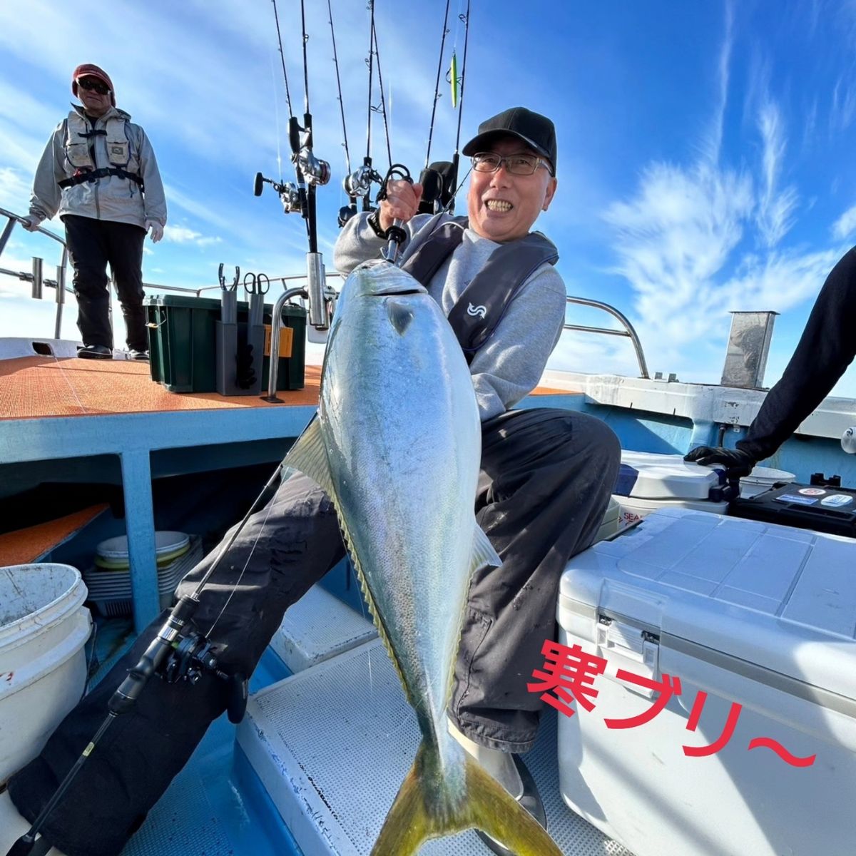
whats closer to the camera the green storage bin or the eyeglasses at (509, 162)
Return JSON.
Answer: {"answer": "eyeglasses"}
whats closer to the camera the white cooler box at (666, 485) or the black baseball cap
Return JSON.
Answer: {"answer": "black baseball cap"}
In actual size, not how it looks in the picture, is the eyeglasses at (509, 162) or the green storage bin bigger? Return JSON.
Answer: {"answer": "green storage bin"}
